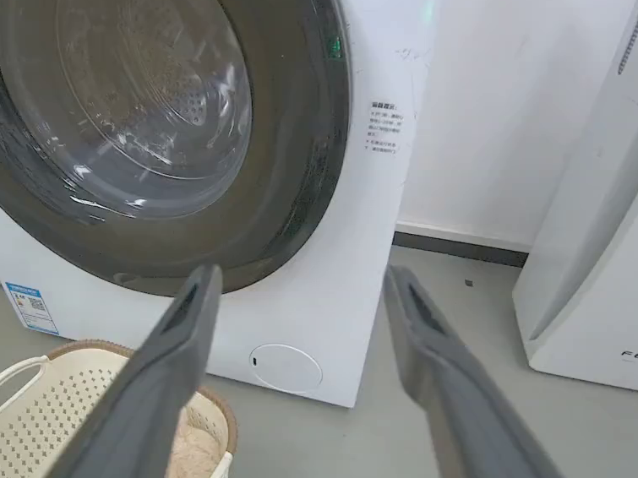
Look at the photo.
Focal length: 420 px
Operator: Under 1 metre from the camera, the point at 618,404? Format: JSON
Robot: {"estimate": true}
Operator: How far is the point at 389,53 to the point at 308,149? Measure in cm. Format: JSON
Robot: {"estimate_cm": 10.4}
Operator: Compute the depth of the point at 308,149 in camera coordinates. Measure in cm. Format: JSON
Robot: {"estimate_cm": 37.7}
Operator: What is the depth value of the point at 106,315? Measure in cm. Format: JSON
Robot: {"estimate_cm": 63.8}
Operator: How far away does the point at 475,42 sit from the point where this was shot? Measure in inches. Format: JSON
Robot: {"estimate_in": 30.8}
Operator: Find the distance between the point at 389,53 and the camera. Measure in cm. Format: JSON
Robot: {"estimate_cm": 35.6}
